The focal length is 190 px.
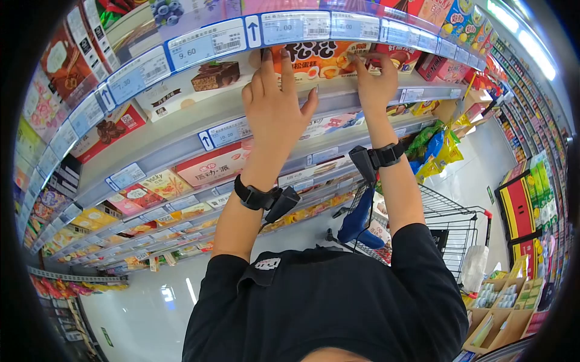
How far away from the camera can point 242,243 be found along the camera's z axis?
29.3 cm

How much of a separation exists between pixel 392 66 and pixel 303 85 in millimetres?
176

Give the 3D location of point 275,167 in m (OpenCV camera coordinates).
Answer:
(-0.032, -0.019, 0.279)

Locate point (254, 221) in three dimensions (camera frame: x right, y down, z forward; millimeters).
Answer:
(-71, 69, 303)

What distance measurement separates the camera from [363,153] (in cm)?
32.2

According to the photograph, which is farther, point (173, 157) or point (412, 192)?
point (412, 192)

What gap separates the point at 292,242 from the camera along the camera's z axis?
1.31 m

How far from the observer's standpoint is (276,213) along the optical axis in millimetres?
307

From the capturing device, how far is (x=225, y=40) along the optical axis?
5.18 inches

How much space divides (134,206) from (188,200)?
167mm

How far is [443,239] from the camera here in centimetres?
78.0

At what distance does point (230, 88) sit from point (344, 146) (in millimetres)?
327

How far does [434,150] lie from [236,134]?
67.1 cm

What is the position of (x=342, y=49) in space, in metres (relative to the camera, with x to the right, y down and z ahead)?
(0.080, -0.229, 0.260)

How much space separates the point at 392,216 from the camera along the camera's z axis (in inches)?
12.69

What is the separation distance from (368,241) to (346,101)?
1.751 feet

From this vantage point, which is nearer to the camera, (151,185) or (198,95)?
(198,95)

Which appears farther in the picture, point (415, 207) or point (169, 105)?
point (415, 207)

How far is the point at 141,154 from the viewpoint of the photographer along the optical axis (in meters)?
0.23

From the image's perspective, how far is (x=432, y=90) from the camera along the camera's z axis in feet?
1.18

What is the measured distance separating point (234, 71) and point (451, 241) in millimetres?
1180
